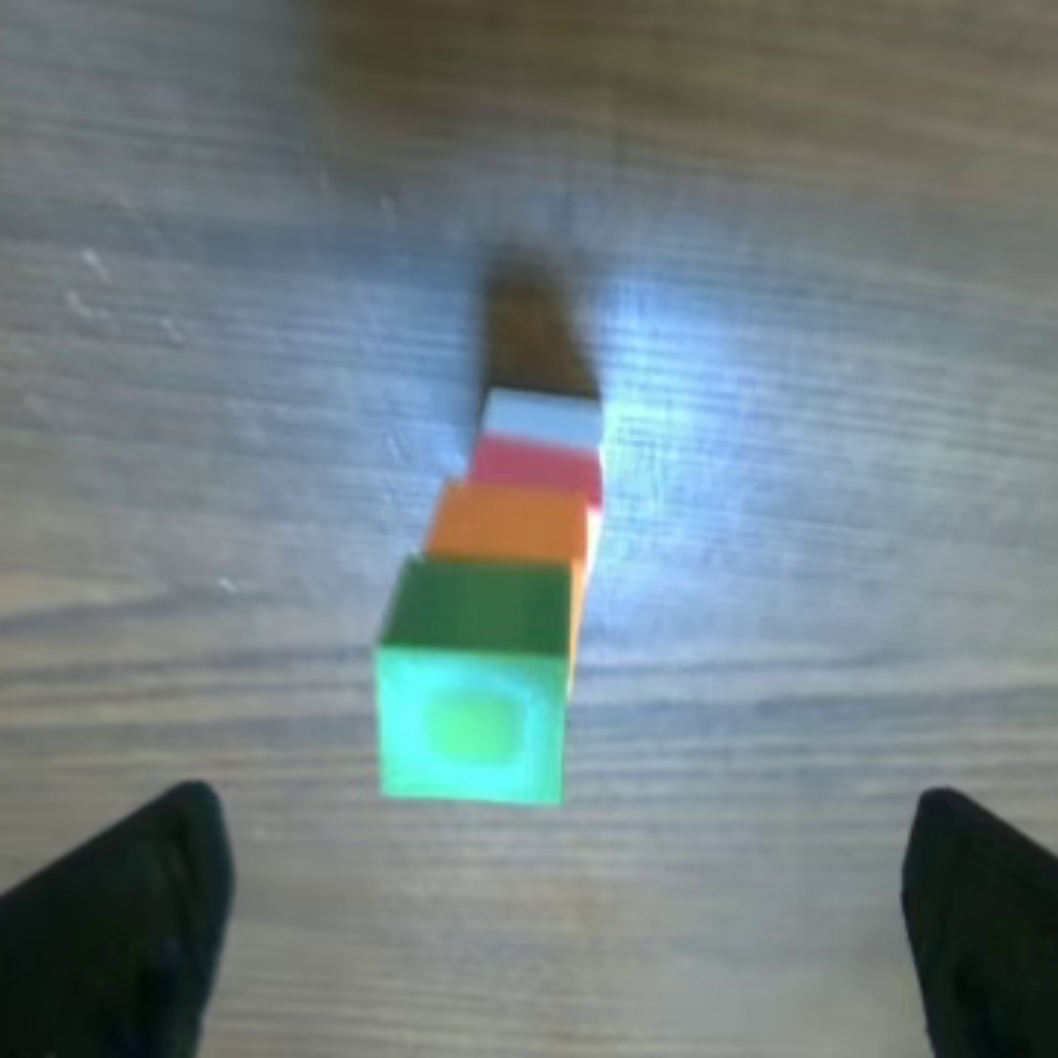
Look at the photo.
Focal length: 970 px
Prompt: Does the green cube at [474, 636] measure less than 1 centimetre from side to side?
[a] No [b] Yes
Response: a

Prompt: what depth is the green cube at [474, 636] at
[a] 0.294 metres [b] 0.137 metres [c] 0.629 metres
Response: b

